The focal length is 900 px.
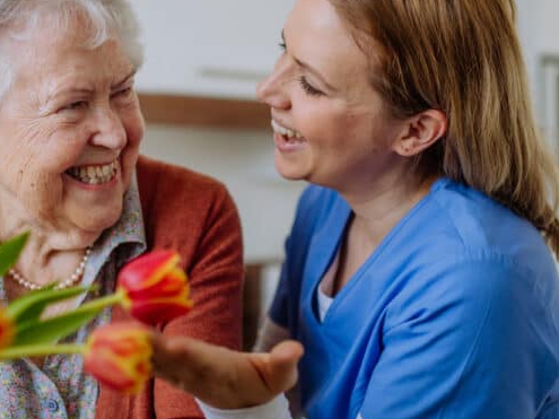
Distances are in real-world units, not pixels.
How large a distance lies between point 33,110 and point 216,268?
0.30 metres

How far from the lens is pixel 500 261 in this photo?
1066 mm

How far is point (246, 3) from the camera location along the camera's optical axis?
2615 mm

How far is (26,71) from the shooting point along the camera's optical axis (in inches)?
42.4

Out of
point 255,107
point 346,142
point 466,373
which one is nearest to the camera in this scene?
point 466,373

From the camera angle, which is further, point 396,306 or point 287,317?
point 287,317

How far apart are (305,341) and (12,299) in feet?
1.37

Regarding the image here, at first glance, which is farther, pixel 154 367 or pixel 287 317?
pixel 287 317

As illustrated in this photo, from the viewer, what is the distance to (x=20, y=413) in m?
1.04

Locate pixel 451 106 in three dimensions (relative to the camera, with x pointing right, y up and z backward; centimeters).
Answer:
(22, 13, -119)

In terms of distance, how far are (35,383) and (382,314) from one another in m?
0.43

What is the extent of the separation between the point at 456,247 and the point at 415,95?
23 centimetres

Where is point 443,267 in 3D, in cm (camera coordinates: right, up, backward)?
(19, -7, -107)

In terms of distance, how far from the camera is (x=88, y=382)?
1078mm

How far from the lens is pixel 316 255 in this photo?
4.44 feet

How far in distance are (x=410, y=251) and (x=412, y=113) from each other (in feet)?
0.64

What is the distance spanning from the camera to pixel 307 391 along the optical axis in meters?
1.27

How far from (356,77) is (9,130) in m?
0.45

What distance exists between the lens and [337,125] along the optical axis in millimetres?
1206

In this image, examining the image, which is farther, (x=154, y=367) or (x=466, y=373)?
(x=466, y=373)

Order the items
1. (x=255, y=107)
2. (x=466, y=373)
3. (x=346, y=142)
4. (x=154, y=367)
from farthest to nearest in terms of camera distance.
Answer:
1. (x=255, y=107)
2. (x=346, y=142)
3. (x=466, y=373)
4. (x=154, y=367)

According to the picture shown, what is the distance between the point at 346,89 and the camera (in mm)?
1197

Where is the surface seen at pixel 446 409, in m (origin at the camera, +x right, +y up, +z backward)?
(0.19, -0.22, -1.02)
